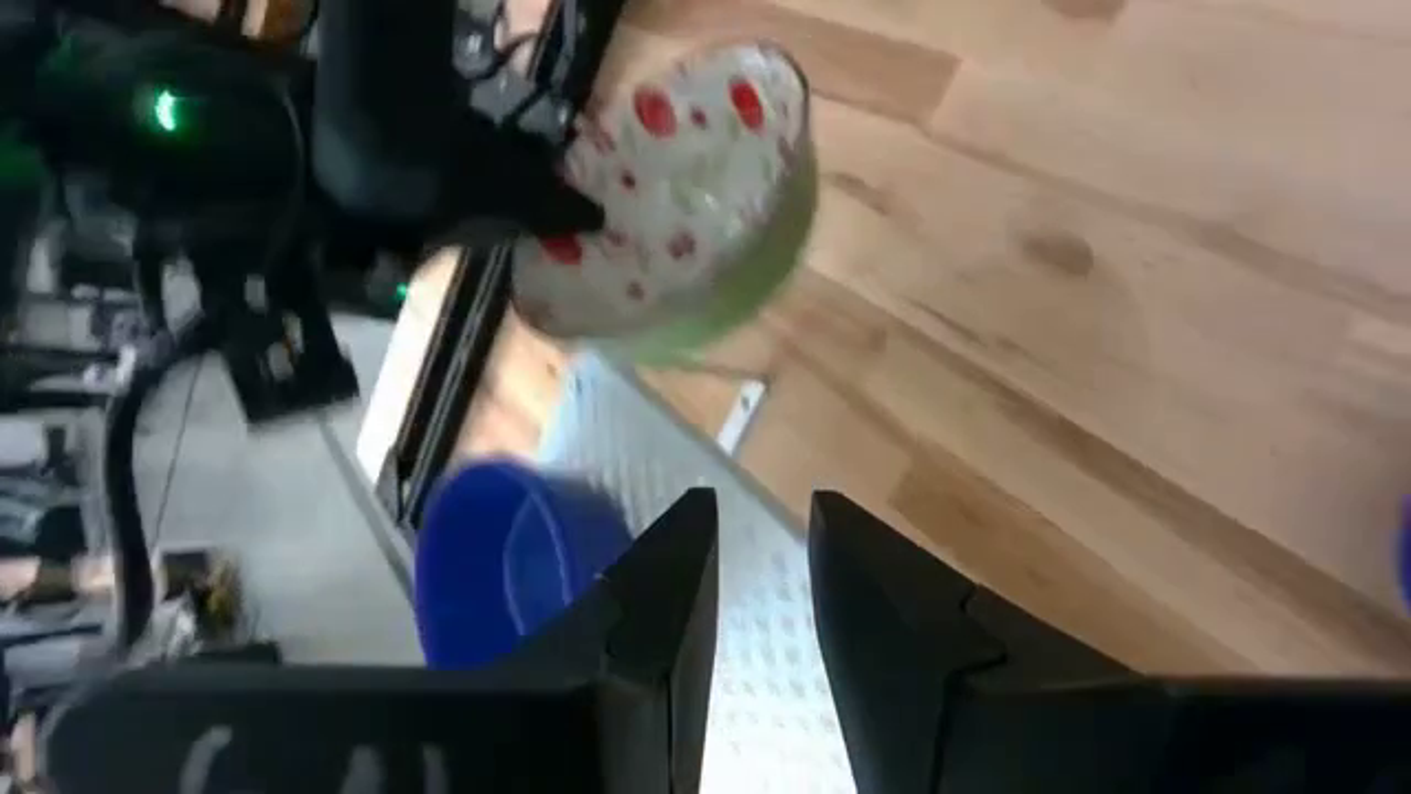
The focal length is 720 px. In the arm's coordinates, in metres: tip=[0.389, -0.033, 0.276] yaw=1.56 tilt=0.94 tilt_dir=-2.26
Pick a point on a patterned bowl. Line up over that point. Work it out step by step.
Patterned bowl: pixel (693, 153)
Going straight down, the gripper lands at: (1213, 532)
Offset right in the picture ≈ -0.114 m
Offset up in the picture ≈ 0.143 m
Picture right, in the arm's axes = (cos(yaw), sin(yaw)) = (cos(1.56), sin(1.56)) = (0.011, 1.000)
Picture up, in the arm's axes = (-sin(yaw), cos(yaw)) = (-1.000, 0.011)
Move = offset right * picture right + offset up * picture up = -0.114 * (0.011, 1.000) + 0.143 * (-1.000, 0.011) = (-0.144, -0.112) m
New position = tip + move = (0.389, -0.033) + (-0.144, -0.112) = (0.245, -0.145) m
Distance to move = sqrt((-0.144)^2 + (-0.112)^2) = 0.182 m
Lined up before moving (within 0.02 m)? 0.182 >= 0.02, so no
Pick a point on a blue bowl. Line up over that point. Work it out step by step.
Blue bowl: pixel (521, 539)
Going straight down, the gripper lands at: (1213, 532)
Offset right in the picture ≈ -0.253 m
Offset up in the picture ≈ -0.003 m
Picture right, in the arm's axes = (cos(yaw), sin(yaw)) = (cos(1.56), sin(1.56)) = (0.011, 1.000)
Picture up, in the arm's axes = (-sin(yaw), cos(yaw)) = (-1.000, 0.011)
Move = offset right * picture right + offset up * picture up = -0.253 * (0.011, 1.000) + (-0.003) * (-1.000, 0.011) = (0.000, -0.253) m
New position = tip + move = (0.389, -0.033) + (0.000, -0.253) = (0.389, -0.286) m
Distance to move = sqrt(0.000^2 + (-0.253)^2) = 0.253 m
Lined up before moving (within 0.02 m)? 0.253 >= 0.02, so no
